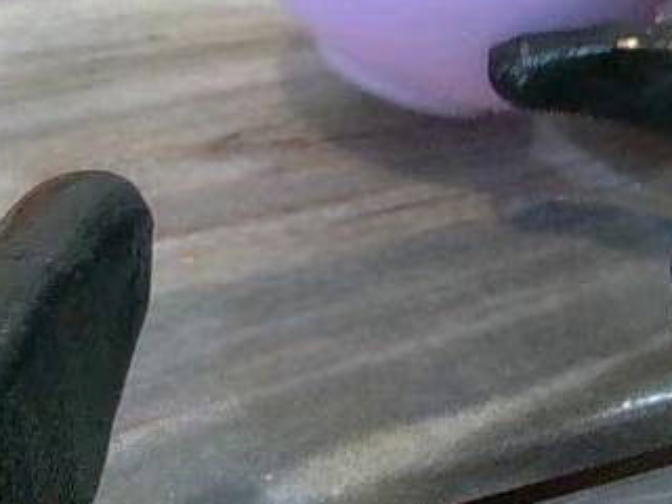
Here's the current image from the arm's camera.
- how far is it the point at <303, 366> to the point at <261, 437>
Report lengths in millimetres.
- 20 mm.
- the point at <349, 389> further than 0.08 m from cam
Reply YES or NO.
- YES.
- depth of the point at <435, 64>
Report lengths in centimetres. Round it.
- 21 cm.
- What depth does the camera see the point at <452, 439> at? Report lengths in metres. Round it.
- 0.17 m.
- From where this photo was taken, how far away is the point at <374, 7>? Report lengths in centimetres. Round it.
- 20 cm.
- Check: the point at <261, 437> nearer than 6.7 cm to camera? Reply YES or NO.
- NO.
